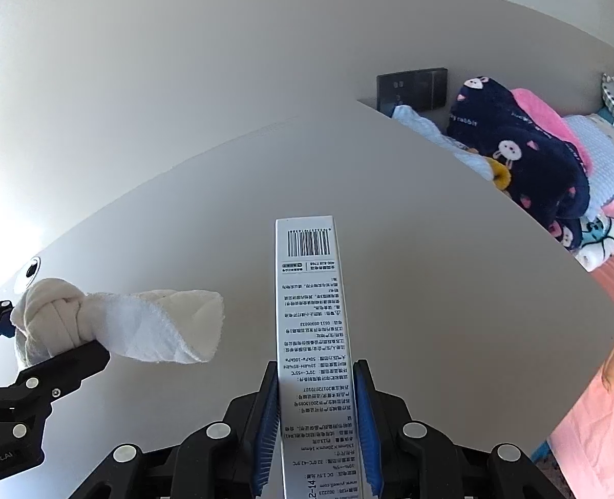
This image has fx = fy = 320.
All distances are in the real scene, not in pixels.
Measure how far point (441,200) and point (233,196) are from each other.
22.1 centimetres
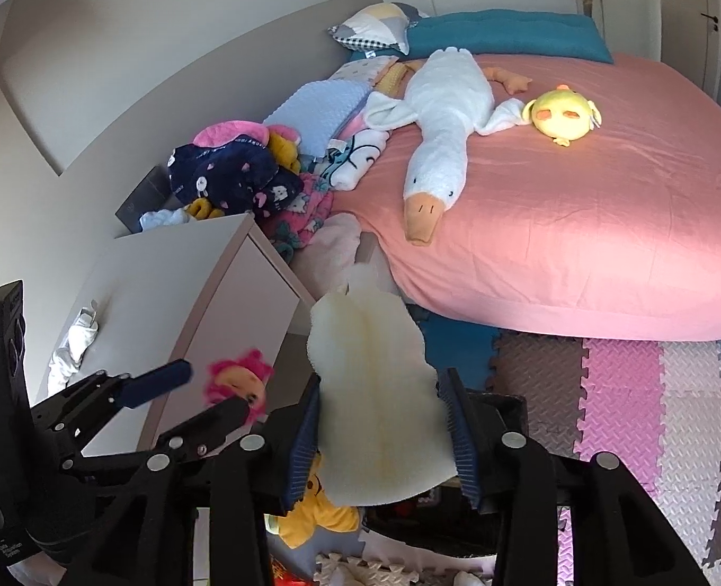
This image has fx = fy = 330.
Measure how far point (463,34) and point (567,477) are from each other.
179.7 centimetres
